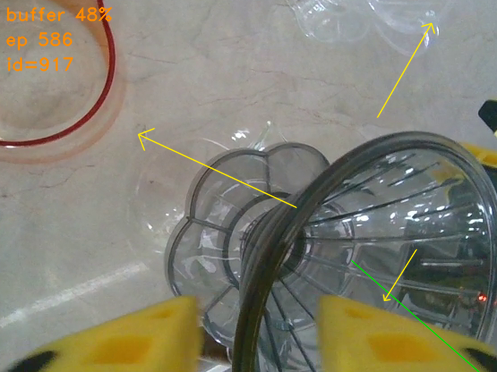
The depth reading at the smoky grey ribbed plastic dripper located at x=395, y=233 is 14.0 cm.
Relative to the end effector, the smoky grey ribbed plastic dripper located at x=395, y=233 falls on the right.
